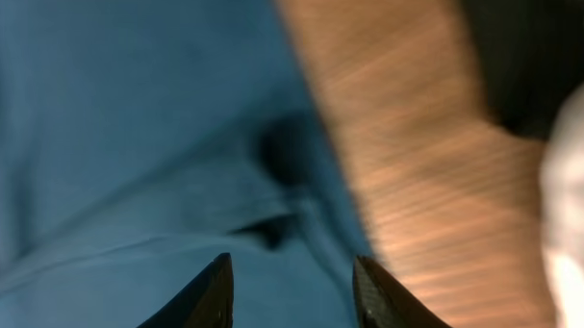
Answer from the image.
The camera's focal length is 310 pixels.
range to the blue cloth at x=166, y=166 from gripper tips (mm) ... 120
